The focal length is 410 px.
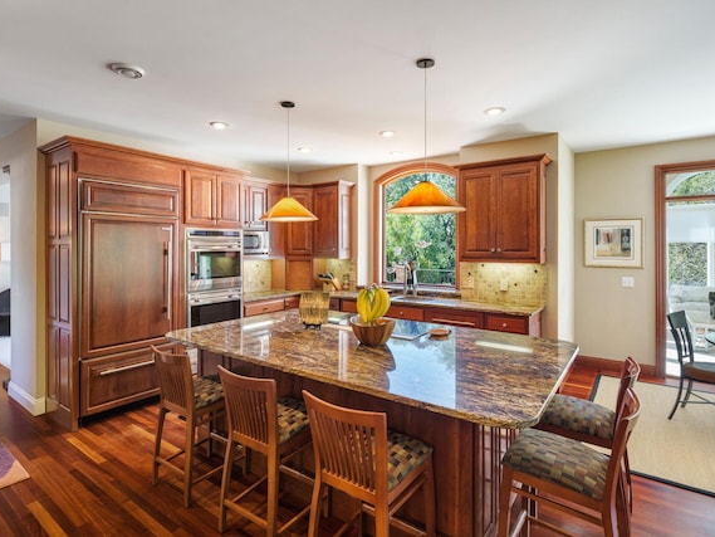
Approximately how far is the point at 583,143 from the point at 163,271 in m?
4.69

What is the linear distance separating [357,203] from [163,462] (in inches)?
159

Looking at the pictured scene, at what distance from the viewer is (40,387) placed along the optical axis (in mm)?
3665

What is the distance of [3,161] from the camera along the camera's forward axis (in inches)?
162

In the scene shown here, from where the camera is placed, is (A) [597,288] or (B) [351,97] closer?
(B) [351,97]

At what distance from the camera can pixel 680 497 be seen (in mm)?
2552

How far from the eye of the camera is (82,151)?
3.27 m

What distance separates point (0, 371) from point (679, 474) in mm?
6872

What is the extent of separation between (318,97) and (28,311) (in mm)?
3339

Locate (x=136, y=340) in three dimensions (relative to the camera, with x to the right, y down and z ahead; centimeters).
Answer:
(-204, 66, 368)

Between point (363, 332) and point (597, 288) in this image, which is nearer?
point (363, 332)

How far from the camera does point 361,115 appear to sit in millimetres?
3629

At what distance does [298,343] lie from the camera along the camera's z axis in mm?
2514

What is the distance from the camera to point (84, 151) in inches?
129

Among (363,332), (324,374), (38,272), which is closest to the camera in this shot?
(324,374)

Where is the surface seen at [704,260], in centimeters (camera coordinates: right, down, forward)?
(387, -8, 470)

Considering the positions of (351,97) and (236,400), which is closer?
(236,400)

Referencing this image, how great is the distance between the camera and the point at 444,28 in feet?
7.28

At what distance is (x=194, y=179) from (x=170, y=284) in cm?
110

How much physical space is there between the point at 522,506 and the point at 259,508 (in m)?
1.46

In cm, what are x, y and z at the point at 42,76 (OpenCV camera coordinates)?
(-214, -130, 268)

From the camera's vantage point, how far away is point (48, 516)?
2253mm

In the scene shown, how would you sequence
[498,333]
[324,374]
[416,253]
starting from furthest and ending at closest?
[416,253] → [498,333] → [324,374]
